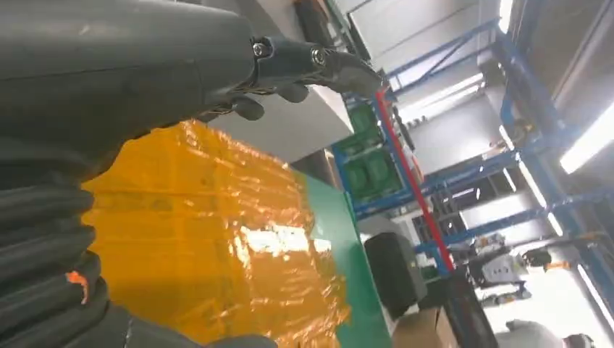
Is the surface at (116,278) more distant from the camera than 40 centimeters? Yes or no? No
